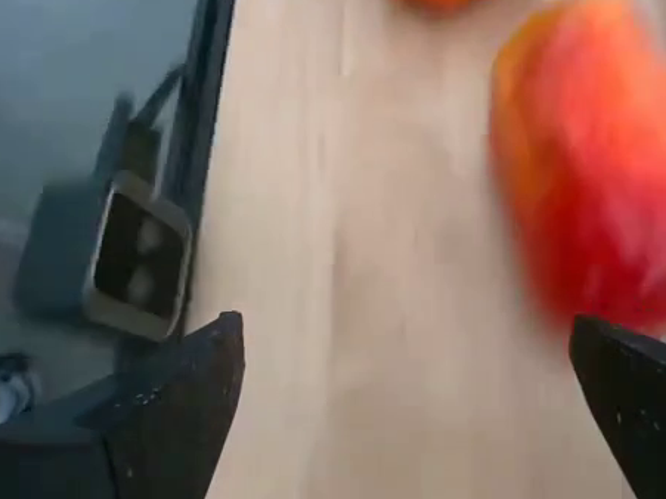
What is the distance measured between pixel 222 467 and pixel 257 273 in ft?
0.23

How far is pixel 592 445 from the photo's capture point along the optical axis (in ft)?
0.46

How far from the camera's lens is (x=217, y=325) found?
0.10 metres

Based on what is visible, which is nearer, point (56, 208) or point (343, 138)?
point (56, 208)

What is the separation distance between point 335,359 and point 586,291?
3.35 inches

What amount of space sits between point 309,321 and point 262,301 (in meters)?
0.02

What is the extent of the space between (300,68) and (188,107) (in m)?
0.06

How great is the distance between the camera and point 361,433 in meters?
0.16

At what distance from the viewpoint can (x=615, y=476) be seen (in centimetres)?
13.7

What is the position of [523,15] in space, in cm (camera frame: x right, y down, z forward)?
(8.6, -10.6, 20.9)

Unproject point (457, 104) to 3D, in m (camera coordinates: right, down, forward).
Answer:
(0.052, -0.061, 0.198)

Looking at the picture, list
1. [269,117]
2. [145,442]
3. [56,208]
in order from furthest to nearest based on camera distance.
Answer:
[269,117] → [56,208] → [145,442]

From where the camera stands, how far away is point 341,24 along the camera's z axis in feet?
0.75

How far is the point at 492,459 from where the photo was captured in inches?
5.75

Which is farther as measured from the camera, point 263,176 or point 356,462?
point 263,176

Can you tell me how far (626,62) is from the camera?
127mm

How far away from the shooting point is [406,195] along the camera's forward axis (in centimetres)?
18.7

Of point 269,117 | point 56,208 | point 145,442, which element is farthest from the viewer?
point 269,117

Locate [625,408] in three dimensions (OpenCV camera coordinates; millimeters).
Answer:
(54, 30, 85)

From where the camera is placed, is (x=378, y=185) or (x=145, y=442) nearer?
(x=145, y=442)

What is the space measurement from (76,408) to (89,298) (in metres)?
0.08

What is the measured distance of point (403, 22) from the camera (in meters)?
0.22
